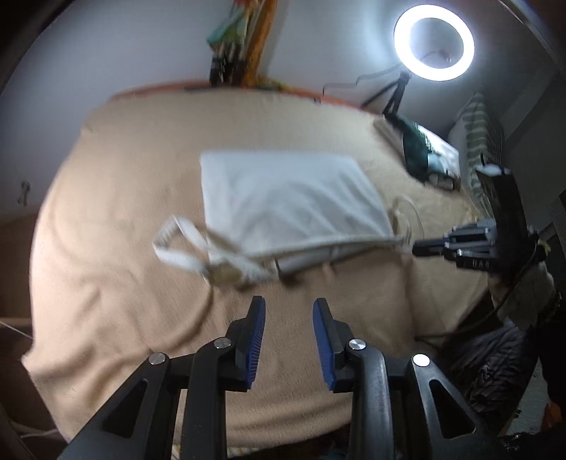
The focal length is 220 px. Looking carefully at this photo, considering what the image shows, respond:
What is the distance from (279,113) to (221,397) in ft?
1.399

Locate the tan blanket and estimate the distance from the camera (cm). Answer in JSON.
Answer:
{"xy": [123, 276], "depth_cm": 15.3}

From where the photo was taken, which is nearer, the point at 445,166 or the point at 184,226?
the point at 184,226

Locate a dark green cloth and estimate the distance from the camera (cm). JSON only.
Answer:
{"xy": [417, 152], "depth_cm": 40.5}

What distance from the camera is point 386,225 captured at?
0.271 metres

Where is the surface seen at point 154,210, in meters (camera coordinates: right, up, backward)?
(-0.136, 0.033, -0.195)

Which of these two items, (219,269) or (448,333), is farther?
(448,333)

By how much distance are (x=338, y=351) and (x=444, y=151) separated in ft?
2.184

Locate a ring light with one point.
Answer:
(433, 46)

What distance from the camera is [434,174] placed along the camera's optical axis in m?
0.419

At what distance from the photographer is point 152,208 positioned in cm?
19.4

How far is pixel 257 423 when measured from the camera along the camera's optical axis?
12.7 cm

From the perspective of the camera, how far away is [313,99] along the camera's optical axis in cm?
45.9

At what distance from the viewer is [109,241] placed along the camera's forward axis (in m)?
0.162

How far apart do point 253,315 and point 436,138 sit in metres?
0.704

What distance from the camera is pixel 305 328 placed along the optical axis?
0.611ft

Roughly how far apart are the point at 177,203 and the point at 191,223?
3.4cm

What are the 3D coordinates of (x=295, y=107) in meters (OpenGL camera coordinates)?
(0.022, 0.284, -0.395)

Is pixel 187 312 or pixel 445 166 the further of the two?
pixel 445 166

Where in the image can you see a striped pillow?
[481, 138]

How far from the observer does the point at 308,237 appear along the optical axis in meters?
0.225
